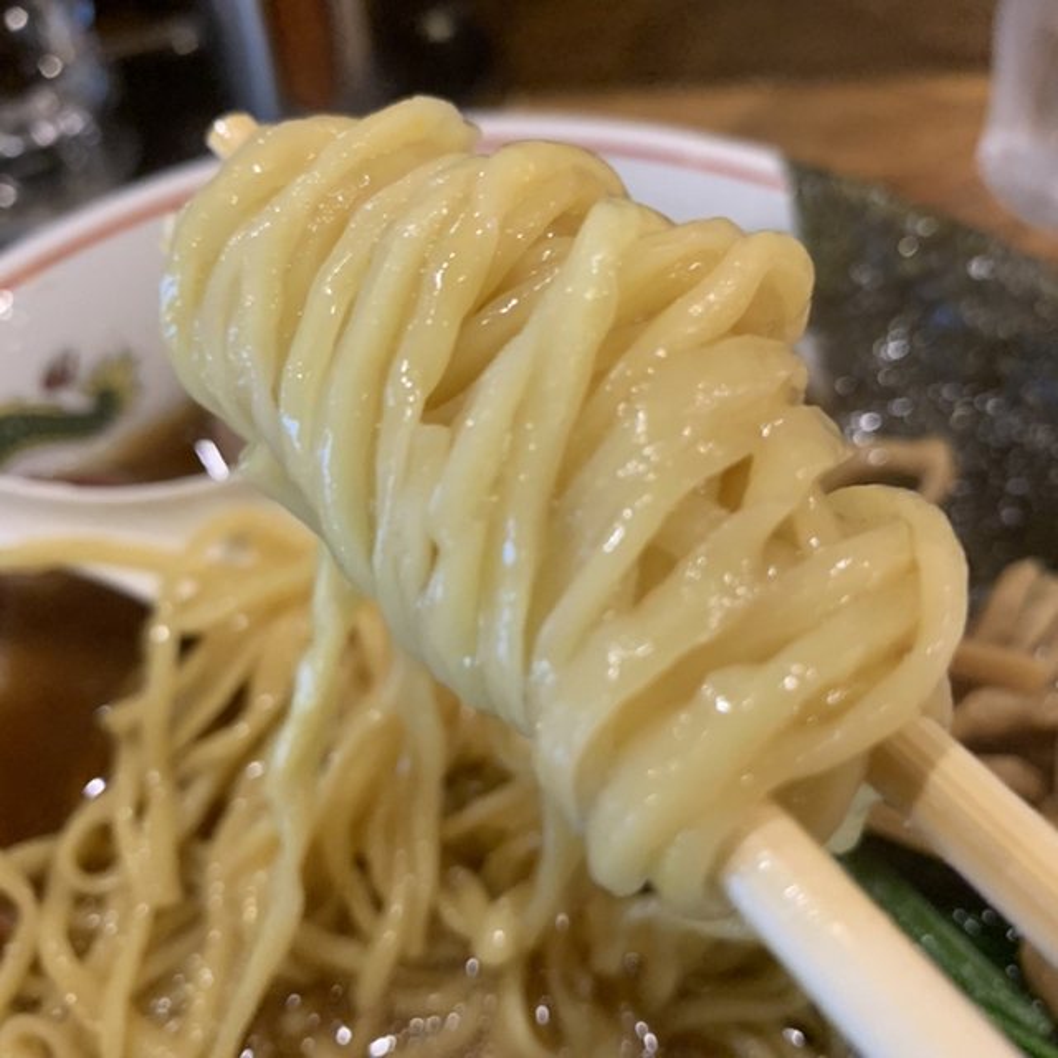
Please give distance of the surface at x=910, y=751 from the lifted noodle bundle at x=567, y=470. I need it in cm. 4.3 centimeters
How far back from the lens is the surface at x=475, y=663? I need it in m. 0.154 meters
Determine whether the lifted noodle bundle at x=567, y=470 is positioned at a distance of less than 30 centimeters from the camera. yes
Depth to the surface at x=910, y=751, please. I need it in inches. 6.0 inches
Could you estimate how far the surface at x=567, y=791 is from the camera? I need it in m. 0.148 meters
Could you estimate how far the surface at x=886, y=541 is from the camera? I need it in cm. 15.1 centimeters
